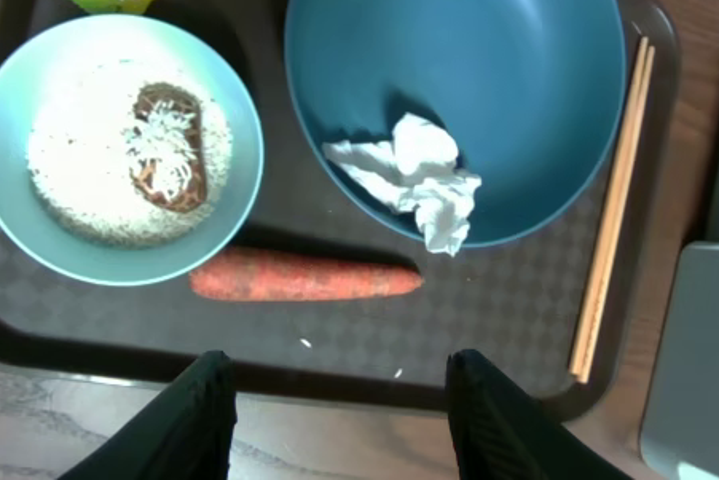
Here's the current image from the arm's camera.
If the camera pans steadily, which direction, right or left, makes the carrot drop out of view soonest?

Right

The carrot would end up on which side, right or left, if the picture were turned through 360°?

Left

